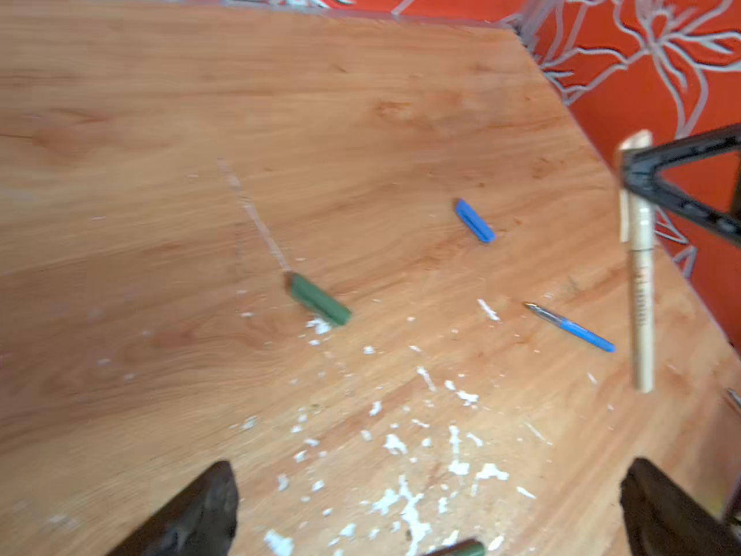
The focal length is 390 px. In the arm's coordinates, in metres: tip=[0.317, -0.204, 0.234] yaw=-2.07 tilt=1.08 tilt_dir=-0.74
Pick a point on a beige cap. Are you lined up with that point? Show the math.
Beige cap: pixel (640, 143)
Spot straight below the gripper: (292, 510)
Offset right in the picture: about 0.115 m
Offset up in the picture: about 0.146 m
Picture right, in the arm's axes = (cos(yaw), sin(yaw)) = (cos(-2.07), sin(-2.07)) = (-0.479, -0.878)
Picture up, in the arm's axes = (-sin(yaw), cos(yaw)) = (0.878, -0.479)
Move = offset right * picture right + offset up * picture up = 0.115 * (-0.479, -0.878) + 0.146 * (0.878, -0.479) = (0.073, -0.171) m
Goal = tip + move = (0.317, -0.204) + (0.073, -0.171) = (0.390, -0.375) m
Length of the move = sqrt(0.073^2 + (-0.171)^2) = 0.186 m
Lined up (within 0.02 m)? 0.186 >= 0.02, so no
